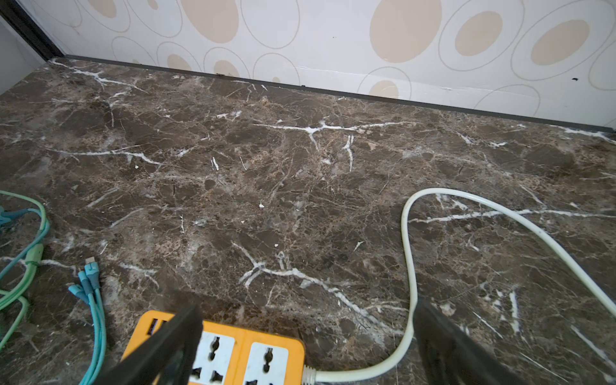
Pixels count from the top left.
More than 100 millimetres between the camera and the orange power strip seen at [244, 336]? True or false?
true
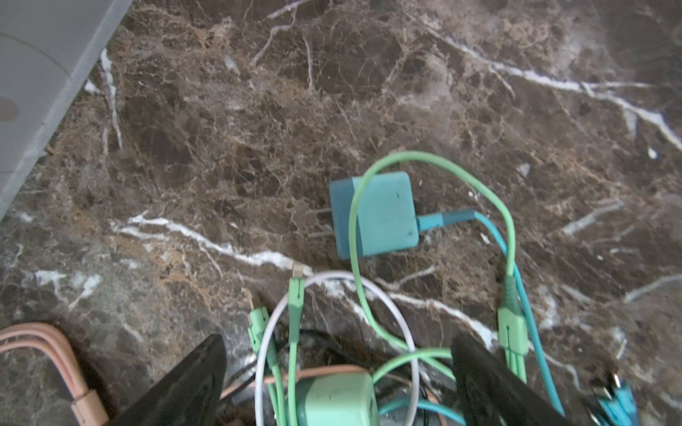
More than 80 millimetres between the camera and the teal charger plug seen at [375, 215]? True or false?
true
